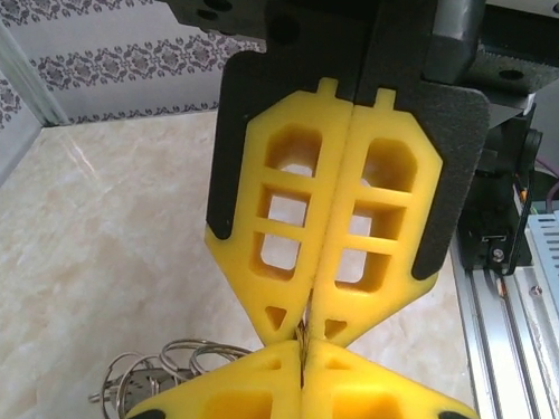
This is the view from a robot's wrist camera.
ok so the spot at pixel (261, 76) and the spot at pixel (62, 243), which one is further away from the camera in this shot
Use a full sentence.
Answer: Of the pair the spot at pixel (261, 76) and the spot at pixel (62, 243), the one farther out is the spot at pixel (62, 243).
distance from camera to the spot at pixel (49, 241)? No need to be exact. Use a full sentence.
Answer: Relative to the camera, the spot at pixel (49, 241) sits at a depth of 64 centimeters.
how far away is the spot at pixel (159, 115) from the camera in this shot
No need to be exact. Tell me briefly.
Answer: The depth of the spot at pixel (159, 115) is 82 centimeters.
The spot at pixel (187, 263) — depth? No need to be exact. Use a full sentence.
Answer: The range from the camera to the spot at pixel (187, 263) is 56 centimeters.
